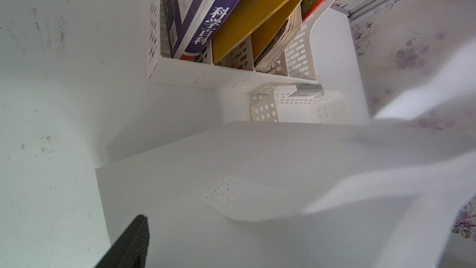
The lateral move that lines the hand up with the white perforated basket at (292, 111) is twenty centimetres right.
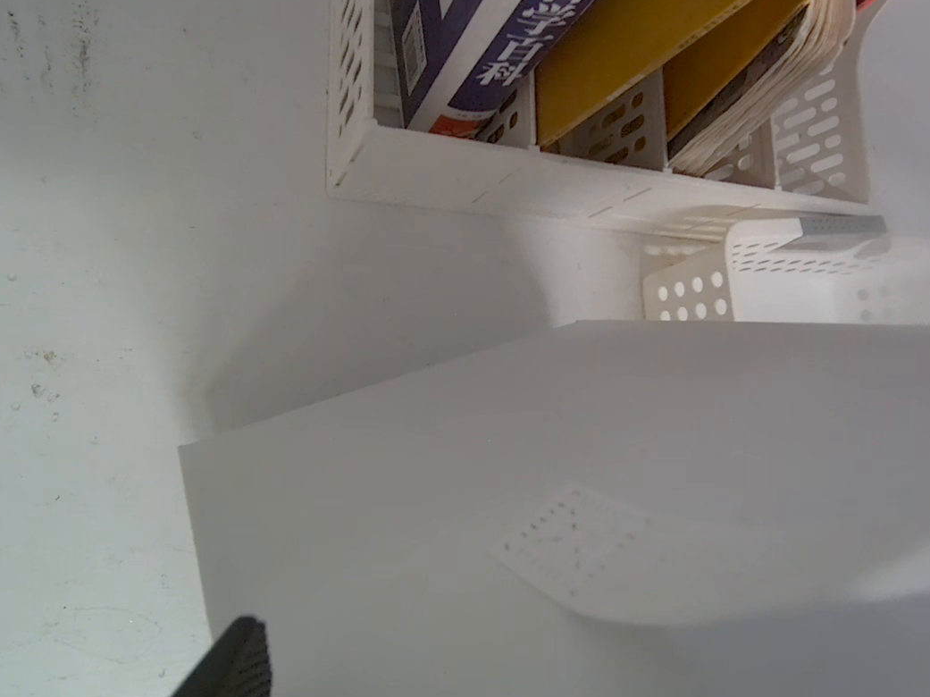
The lateral move that lines the hand up with the white perforated basket at (817, 270) is twenty-seven centimetres right.
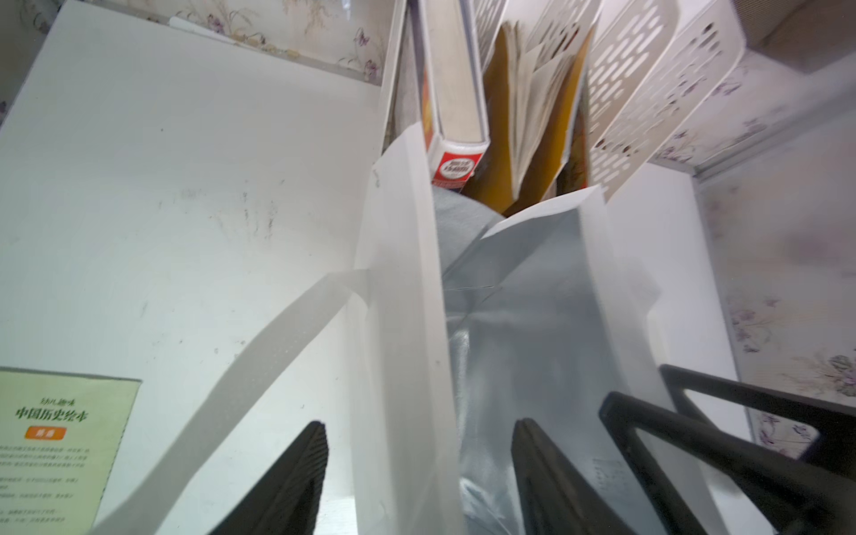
The lateral move that lines the hand up with the white perforated basket at (700, 58) is thirty centimetres right.
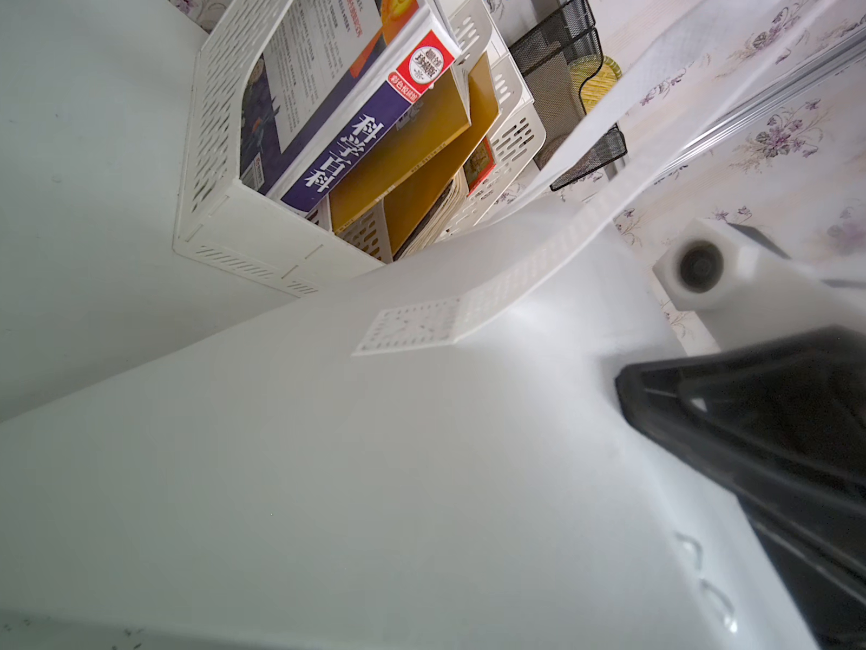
The lateral move that lines the hand up with the white perforated basket at (236, 231) is eighteen centimetres left.
